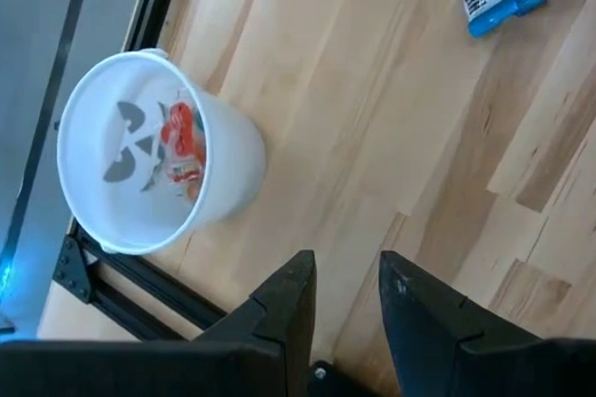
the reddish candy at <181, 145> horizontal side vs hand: Left.
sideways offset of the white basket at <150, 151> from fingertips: Left by 17.6 cm.
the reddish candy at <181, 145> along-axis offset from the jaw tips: 21.9 cm.
